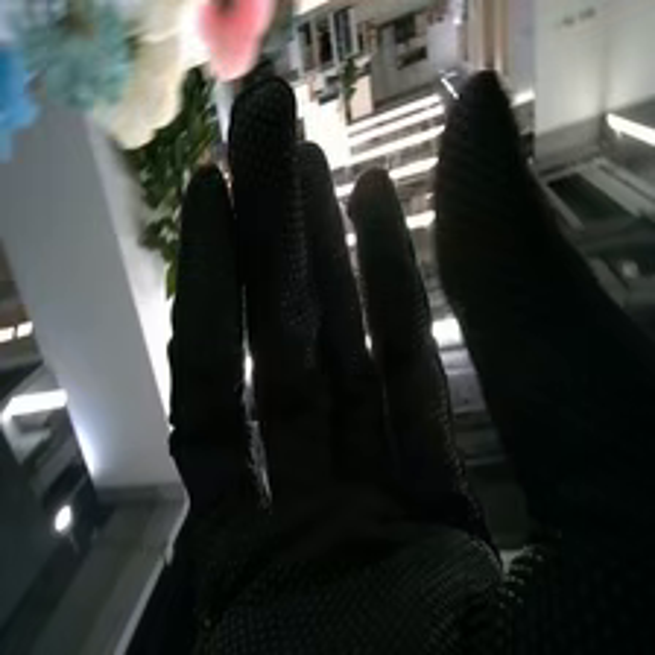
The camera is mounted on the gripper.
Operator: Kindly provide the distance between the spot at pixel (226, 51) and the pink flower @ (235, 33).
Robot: 0.8 centimeters
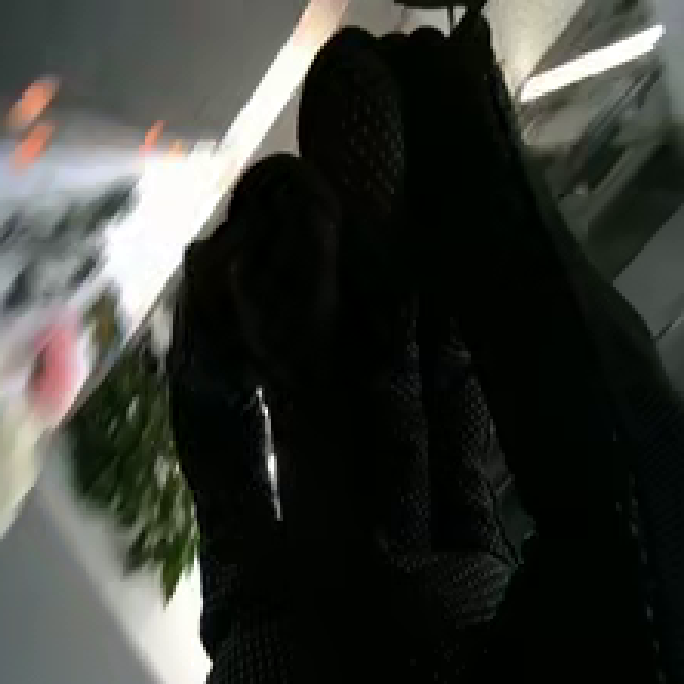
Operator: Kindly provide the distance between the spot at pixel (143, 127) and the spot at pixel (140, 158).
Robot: 2.0 centimeters
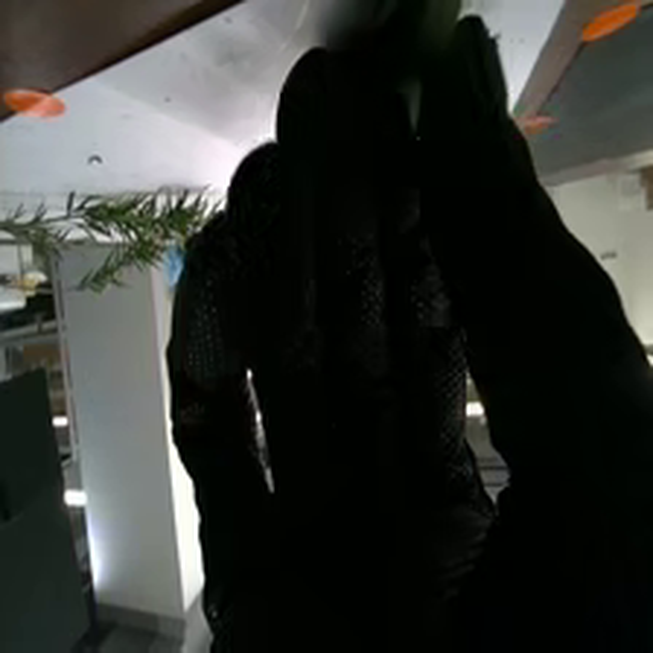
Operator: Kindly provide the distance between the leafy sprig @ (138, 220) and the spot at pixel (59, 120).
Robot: 9.1 centimeters
